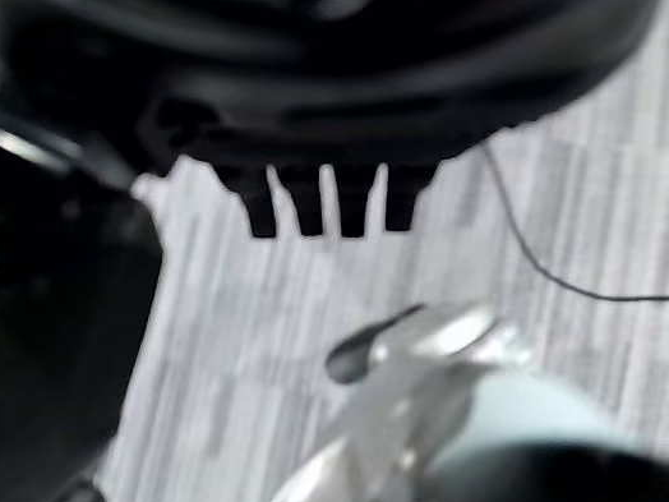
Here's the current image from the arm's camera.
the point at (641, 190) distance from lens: 25.5 inches
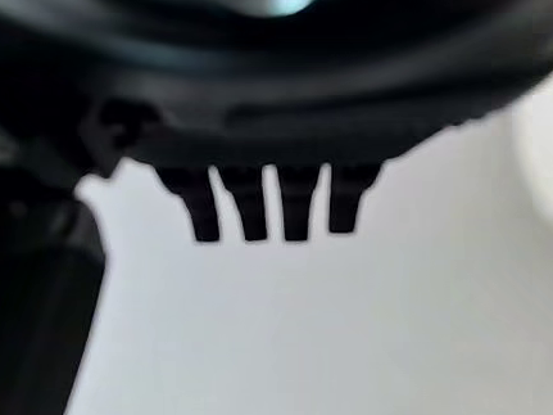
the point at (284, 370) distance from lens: 16.8 inches
